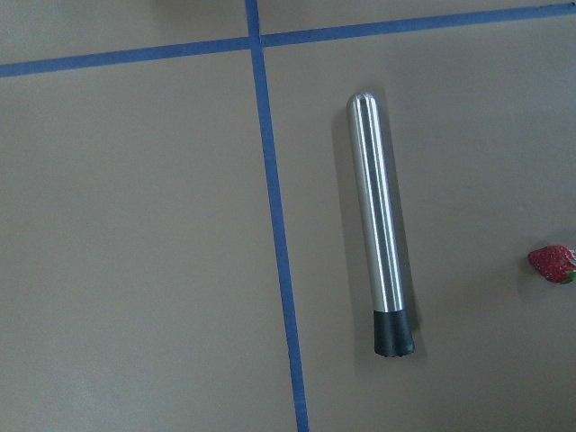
Tell me how far into the scene pixel column 465, row 364 sits, measured from the camera. (in cm) Format: JSON
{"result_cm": 35}
From where this photo was taken, how far away is pixel column 112, row 311? (in cm) Format: JSON
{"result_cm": 34}
Give me the depth of pixel column 303, row 240. (in cm) Format: JSON
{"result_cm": 35}
the depth at pixel column 489, row 232? (in cm) Format: JSON
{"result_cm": 35}
What's the distance to pixel column 346, row 85 from the camera position? (in cm) Format: JSON
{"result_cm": 34}
